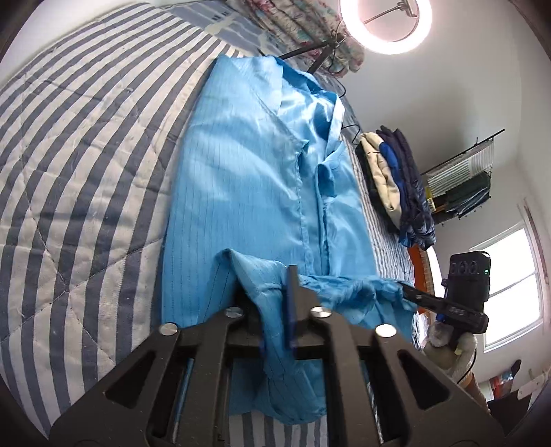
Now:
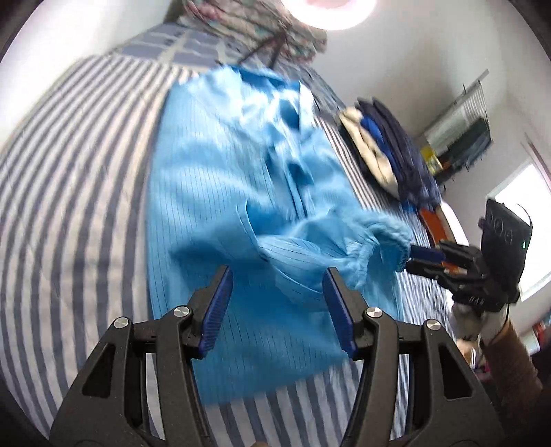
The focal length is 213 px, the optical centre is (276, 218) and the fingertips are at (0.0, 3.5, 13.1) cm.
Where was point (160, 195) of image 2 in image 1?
[195, 158]
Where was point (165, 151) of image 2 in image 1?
[206, 115]
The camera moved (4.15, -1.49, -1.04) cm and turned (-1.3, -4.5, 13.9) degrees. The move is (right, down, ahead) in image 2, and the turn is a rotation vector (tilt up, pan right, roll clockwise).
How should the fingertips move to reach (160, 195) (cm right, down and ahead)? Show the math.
Same point in image 1: (195, 158)
Lens distortion: too large to triangulate
Depth ≈ 16.5 cm
Right of the camera ≈ -10.1 cm
Down from the camera ≈ -2.0 cm
From the fingertips = (right, down, depth) - fingertips = (-10.1, -2.0, 16.5) - (0.0, 3.5, 13.1) = (-10.1, -5.5, 3.4) cm
Is that point where the fingertips would close? no
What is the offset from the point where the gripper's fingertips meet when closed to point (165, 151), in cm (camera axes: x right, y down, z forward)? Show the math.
Same point in image 1: (206, 115)
Lens distortion: too large to triangulate
Depth ≈ 18.9 cm
Right of the camera ≈ -11.4 cm
Down from the camera ≈ -6.9 cm
From the fingertips = (right, down, depth) - fingertips = (-11.4, -6.9, 18.9) - (0.0, 3.5, 13.1) = (-11.4, -10.4, 5.8) cm
Is that point where the fingertips would close? no
